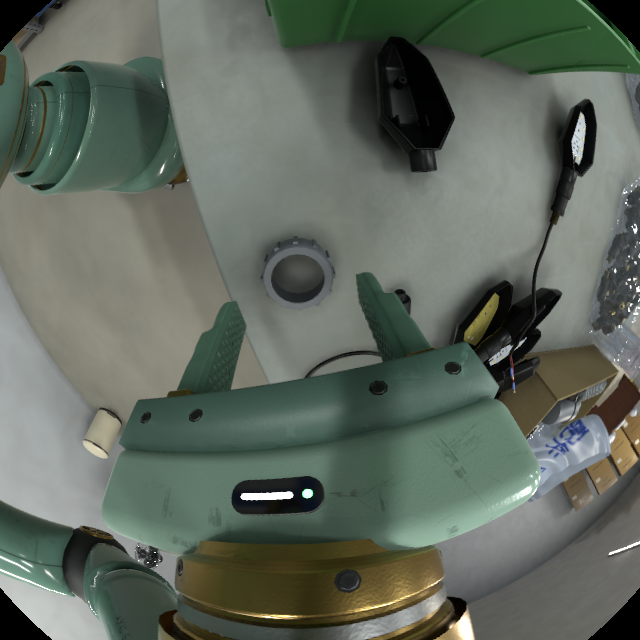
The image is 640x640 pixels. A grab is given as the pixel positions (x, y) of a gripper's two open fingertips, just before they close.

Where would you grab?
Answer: [[249, 271], [346, 271]]

